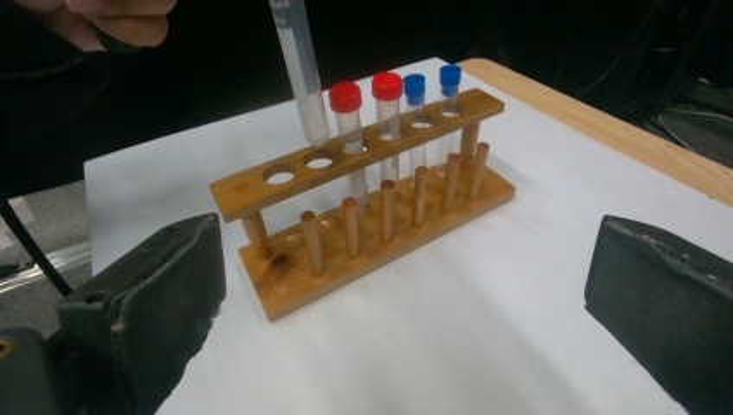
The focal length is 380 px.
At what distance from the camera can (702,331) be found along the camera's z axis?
60 millimetres

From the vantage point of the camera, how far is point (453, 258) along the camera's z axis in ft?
0.99

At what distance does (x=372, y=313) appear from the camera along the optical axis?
0.27 meters

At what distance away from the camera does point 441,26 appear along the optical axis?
141.9 cm

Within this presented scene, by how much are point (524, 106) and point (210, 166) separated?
385mm

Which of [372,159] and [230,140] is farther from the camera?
[230,140]

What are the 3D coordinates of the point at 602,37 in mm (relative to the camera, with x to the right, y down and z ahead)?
(789, -567, 1243)

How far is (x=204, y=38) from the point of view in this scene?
3.372ft

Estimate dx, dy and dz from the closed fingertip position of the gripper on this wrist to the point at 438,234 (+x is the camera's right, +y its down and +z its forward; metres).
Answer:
(0.051, 0.016, 0.201)

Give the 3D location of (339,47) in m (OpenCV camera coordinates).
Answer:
(-0.086, -0.524, 1.232)

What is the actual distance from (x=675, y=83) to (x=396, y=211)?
1.50 m

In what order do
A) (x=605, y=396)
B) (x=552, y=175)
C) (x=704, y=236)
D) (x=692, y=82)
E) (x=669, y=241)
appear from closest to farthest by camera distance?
(x=669, y=241)
(x=605, y=396)
(x=704, y=236)
(x=552, y=175)
(x=692, y=82)

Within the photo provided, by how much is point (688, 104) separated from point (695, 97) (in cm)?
7.7

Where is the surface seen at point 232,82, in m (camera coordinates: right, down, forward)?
(-0.403, -0.378, 1.132)

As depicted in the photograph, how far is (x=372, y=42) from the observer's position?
129.3 cm

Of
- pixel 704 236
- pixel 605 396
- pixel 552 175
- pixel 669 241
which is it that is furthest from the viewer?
pixel 552 175

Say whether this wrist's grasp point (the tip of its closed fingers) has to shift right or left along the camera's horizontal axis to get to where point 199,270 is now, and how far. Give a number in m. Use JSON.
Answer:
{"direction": "left", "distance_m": 0.043}

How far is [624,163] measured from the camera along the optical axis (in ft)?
1.25

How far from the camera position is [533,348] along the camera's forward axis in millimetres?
246

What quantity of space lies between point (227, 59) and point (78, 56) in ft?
3.02

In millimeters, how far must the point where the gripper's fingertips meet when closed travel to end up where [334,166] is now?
152

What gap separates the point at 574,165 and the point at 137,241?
1.400 ft

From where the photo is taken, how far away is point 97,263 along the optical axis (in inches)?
12.42

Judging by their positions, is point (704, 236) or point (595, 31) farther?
point (595, 31)

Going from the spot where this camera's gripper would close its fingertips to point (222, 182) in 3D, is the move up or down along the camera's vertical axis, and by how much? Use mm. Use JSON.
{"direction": "up", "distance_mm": 23}

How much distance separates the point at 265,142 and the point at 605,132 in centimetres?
41.3

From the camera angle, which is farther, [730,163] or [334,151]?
[730,163]
